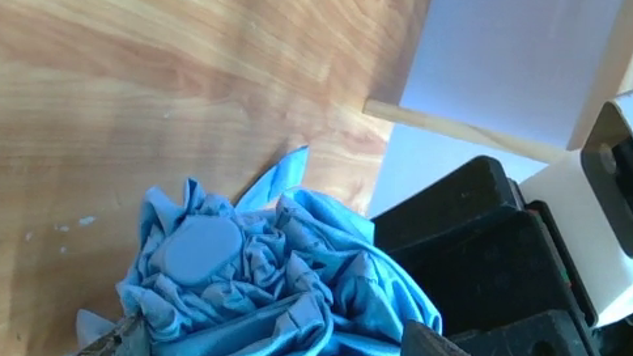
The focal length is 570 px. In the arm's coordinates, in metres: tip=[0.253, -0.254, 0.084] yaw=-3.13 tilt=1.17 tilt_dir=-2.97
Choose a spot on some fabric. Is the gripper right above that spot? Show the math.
Fabric: at (276, 304)
Spot straight below the gripper: (36, 246)
Offset right in the picture ≈ 0.002 m
Offset up in the picture ≈ 0.008 m, after correcting for the viewing angle (in raw pixels, the point is below the landing spot)
Picture right, in the arm's axes = (cos(yaw), sin(yaw)) = (cos(-3.13), sin(-3.13)) = (-1.000, -0.012)
Picture up, in the arm's axes = (-sin(yaw), cos(yaw)) = (0.012, -1.000)
Move = offset right * picture right + offset up * picture up = 0.002 * (-1.000, -0.012) + 0.008 * (0.012, -1.000) = (-0.002, -0.008) m
Goal = tip + move = (0.253, -0.254) + (-0.002, -0.008) = (0.251, -0.262) m
Length of the move = sqrt((-0.002)^2 + (-0.008)^2) = 0.008 m
Lined up (within 0.02 m)? 0.008 < 0.02, so yes
